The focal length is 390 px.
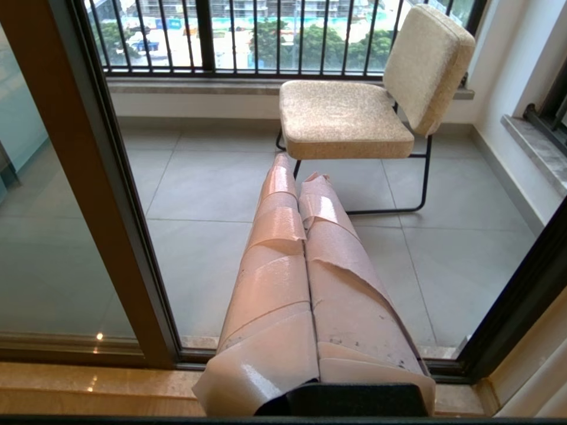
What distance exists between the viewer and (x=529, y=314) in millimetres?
939

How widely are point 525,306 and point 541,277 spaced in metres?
0.10

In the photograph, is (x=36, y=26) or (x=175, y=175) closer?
(x=36, y=26)

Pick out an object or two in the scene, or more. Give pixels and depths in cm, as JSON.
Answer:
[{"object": "stone sill", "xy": [33, 389], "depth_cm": 109.6}]

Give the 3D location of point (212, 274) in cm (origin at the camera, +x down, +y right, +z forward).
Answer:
(25.2, -28.4, 153.0)

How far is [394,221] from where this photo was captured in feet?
5.94

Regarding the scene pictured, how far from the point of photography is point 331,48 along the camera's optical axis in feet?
7.24

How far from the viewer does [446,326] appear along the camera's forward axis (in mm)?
1417

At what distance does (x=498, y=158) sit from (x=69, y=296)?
2088 mm

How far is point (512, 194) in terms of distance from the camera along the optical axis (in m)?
1.94

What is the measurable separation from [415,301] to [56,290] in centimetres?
122.1

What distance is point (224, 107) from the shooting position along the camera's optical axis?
225.0cm

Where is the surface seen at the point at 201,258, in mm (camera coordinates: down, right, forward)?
(195, -344, 1584)

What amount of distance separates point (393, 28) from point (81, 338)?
2.11 m

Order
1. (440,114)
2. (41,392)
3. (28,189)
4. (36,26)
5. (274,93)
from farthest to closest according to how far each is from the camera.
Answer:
(274,93)
(440,114)
(41,392)
(28,189)
(36,26)

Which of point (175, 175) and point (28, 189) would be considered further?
point (175, 175)

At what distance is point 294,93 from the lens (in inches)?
71.87

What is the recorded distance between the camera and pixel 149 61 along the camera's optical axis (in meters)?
2.23
